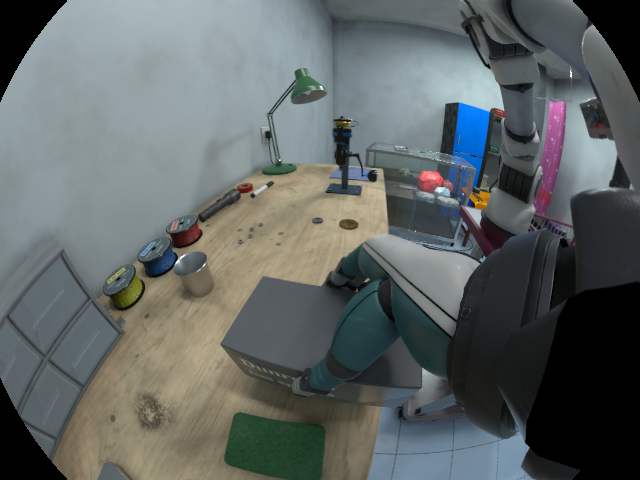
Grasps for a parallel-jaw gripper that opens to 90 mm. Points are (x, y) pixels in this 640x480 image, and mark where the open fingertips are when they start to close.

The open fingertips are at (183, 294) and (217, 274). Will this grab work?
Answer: Yes

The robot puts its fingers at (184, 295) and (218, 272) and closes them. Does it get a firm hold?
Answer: Yes

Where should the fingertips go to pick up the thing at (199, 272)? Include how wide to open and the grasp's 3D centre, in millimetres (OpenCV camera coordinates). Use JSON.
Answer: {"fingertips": [[182, 294], [218, 273]], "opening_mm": 75, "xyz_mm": [-203, 75, 312]}

